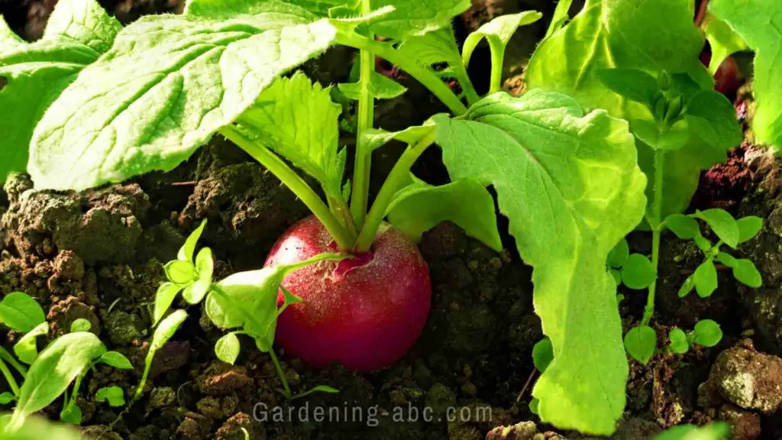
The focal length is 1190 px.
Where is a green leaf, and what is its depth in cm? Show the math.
Location: (560, 233)
Edges: (528, 92), (608, 433)
Span in pixels = √((608 - 528)² + (433 - 92)²) = 350 px
True span ≈ 5.7 cm
Depth = focal length × true span / span in pixels = 1190 × 5.7 / 350 = 19.4 cm
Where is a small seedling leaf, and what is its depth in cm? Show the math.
Location: (55, 372)
Edges: (8, 427), (92, 334)
Span in pixels = √((92 - 8)² + (427 - 334)²) = 125 px
True span ≈ 2.1 cm
Depth = focal length × true span / span in pixels = 1190 × 2.1 / 125 = 20.0 cm
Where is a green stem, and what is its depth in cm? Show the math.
Location: (655, 231)
Edges: (647, 323), (661, 150)
Span in pixels = √((661 - 647)² + (323 - 150)²) = 174 px
True span ≈ 3.4 cm
Depth = focal length × true span / span in pixels = 1190 × 3.4 / 174 = 23.3 cm
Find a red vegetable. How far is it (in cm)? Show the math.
Location: (352, 299)
Edges: (266, 264), (428, 312)
Span in pixels = √((428 - 266)² + (312 - 264)²) = 169 px
True span ≈ 3.3 cm
Depth = focal length × true span / span in pixels = 1190 × 3.3 / 169 = 23.2 cm
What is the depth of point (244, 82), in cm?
17.9
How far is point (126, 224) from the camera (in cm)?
24.4
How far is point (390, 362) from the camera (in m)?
0.237
